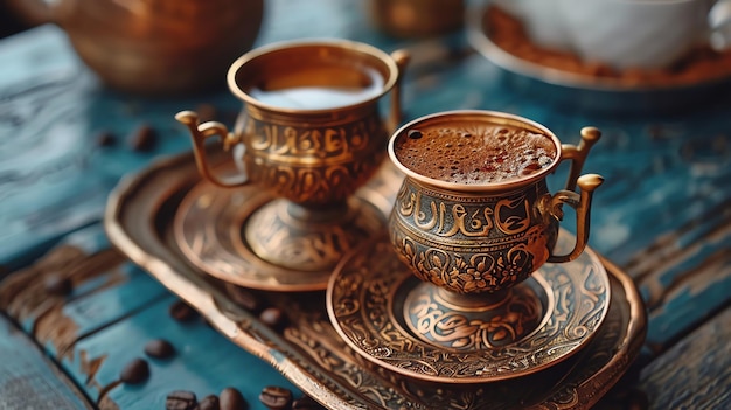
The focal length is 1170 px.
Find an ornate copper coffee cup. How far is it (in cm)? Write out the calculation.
Pixel: (306, 143)
Edges: (285, 266), (325, 42)
Size in pixels = √((325 - 285)² + (266 - 42)²) = 228 px
Physical size ≈ 9.7 cm
Depth = focal length × physical size / size in pixels = 1170 × 9.7 / 228 = 49.8 cm
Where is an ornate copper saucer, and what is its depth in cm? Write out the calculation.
Pixel: (467, 355)
Edges: (329, 313), (600, 320)
Size in pixels = √((600 - 329)² + (320 - 313)²) = 271 px
Physical size ≈ 10.4 cm
Depth = focal length × physical size / size in pixels = 1170 × 10.4 / 271 = 44.9 cm
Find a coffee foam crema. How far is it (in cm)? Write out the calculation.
Pixel: (474, 153)
Edges: (395, 151), (556, 154)
Size in pixels = √((556 - 395)² + (154 - 151)²) = 161 px
Physical size ≈ 5.9 cm
Depth = focal length × physical size / size in pixels = 1170 × 5.9 / 161 = 42.9 cm
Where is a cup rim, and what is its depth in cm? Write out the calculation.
Pixel: (475, 186)
Edges: (388, 148), (561, 154)
Size in pixels = √((561 - 388)² + (154 - 148)²) = 173 px
Physical size ≈ 6.3 cm
Depth = focal length × physical size / size in pixels = 1170 × 6.3 / 173 = 42.6 cm
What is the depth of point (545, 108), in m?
0.654
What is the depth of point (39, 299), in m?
0.506
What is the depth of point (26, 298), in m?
0.507
